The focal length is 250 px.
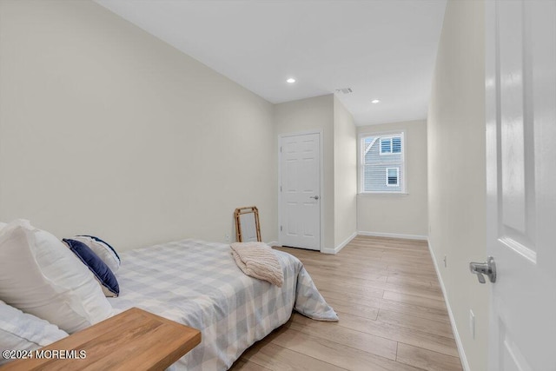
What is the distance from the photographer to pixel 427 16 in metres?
2.31

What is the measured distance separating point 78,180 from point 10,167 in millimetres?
400

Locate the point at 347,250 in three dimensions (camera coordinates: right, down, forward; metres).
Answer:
(1.24, 1.17, 4.45)

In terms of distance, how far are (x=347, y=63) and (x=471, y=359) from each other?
122 inches

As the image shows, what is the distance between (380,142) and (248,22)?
443 cm

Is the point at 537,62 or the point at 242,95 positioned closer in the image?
the point at 537,62

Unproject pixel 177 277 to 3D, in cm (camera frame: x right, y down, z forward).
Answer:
(-69, 63, 170)

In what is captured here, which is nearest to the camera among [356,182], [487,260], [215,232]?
[487,260]

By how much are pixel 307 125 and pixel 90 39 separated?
3146mm

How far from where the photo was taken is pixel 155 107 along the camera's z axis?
2.61m

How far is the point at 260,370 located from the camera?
1550mm

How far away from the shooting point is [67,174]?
1957 mm

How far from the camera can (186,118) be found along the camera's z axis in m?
2.96

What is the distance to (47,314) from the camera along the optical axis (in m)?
0.92

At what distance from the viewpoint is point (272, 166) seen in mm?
4680

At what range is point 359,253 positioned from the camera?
4.26 metres

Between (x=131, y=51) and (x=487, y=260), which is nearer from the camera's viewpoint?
(x=487, y=260)

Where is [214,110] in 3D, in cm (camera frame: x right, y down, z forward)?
(-87, -102, 337)

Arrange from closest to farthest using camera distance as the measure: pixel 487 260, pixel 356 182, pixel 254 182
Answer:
pixel 487 260, pixel 254 182, pixel 356 182

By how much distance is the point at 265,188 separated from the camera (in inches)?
176

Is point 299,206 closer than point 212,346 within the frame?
No

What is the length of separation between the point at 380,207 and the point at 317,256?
8.25ft

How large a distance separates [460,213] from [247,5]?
94.2 inches
